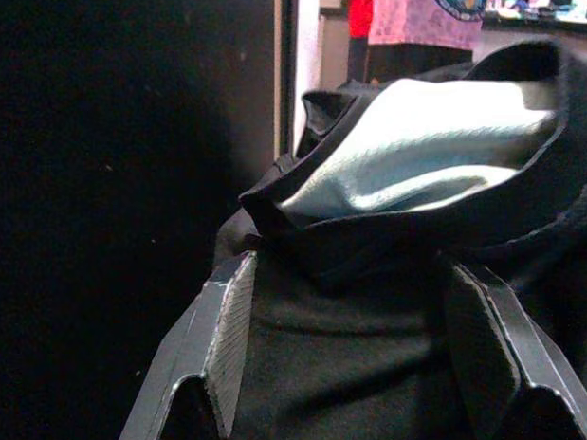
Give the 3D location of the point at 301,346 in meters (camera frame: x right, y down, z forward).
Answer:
(0.002, 0.033, 0.102)

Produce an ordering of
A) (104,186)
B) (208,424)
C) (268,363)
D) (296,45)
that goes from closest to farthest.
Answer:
(208,424), (268,363), (104,186), (296,45)

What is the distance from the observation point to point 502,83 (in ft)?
0.325

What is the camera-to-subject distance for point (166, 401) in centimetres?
6.3

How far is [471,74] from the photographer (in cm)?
11.2

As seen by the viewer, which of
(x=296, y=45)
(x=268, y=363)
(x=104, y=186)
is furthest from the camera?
(x=296, y=45)

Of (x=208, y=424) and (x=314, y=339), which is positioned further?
(x=314, y=339)

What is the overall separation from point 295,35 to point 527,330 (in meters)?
1.124

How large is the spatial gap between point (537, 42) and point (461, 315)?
0.237 feet

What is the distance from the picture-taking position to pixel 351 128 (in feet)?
0.327

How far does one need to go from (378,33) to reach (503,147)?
127.6 centimetres

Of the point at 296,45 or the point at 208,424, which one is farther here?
the point at 296,45

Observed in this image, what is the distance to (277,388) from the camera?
9.7 centimetres

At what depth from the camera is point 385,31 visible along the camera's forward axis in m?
1.189

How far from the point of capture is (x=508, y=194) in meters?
0.085

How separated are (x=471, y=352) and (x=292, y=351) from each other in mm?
44

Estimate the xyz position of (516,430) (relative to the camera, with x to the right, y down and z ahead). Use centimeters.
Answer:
(3.9, 3.7, 6.6)

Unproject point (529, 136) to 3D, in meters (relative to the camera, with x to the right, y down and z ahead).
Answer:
(0.055, -0.020, 0.088)

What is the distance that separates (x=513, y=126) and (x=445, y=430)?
0.236 feet

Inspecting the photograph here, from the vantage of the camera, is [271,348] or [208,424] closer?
[208,424]

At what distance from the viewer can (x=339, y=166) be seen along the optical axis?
97 millimetres

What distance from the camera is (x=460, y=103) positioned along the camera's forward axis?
0.096 meters
